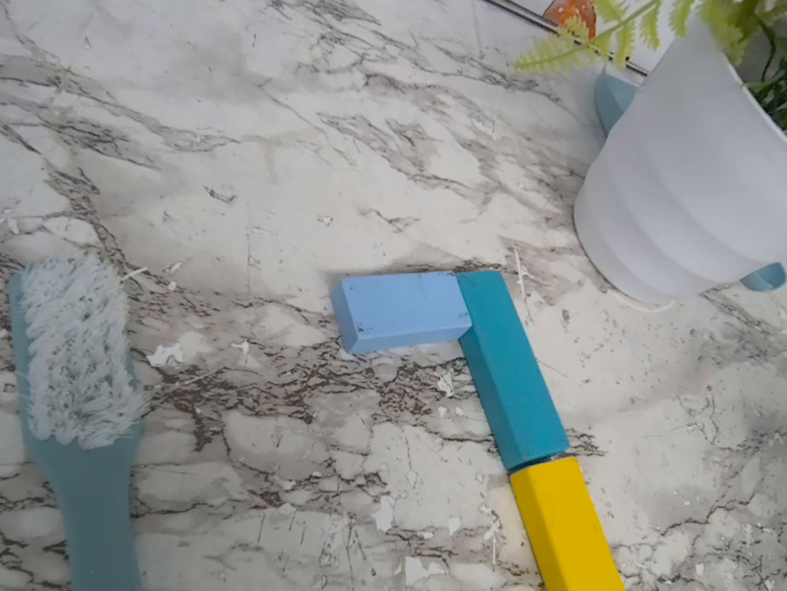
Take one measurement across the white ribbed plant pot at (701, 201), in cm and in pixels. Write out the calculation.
Physical size ≈ 11.0 cm
Edges: (655, 301), (779, 129)
Size in pixels = √((779 − 655)² + (301 − 129)²) = 212 px
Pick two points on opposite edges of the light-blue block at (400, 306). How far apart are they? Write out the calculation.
Physical size ≈ 3.1 cm
Edges: (396, 275), (407, 346)
Size in pixels = √((407 − 396)² + (346 − 275)²) = 72 px
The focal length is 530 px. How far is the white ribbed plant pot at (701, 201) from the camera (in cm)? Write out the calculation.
Depth = focal length × physical size ÷ size in pixels = 530 × 11.0 ÷ 212 = 27.5 cm
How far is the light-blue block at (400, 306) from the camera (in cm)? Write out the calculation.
Depth = focal length × physical size ÷ size in pixels = 530 × 3.1 ÷ 72 = 22.8 cm
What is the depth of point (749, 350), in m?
0.36
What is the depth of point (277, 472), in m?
0.20
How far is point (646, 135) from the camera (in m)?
0.27
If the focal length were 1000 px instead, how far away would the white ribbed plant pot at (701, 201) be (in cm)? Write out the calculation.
Depth = focal length × physical size ÷ size in pixels = 1000 × 11.0 ÷ 212 = 51.9 cm
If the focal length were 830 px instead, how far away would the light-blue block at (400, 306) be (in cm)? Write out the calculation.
Depth = focal length × physical size ÷ size in pixels = 830 × 3.1 ÷ 72 = 35.7 cm
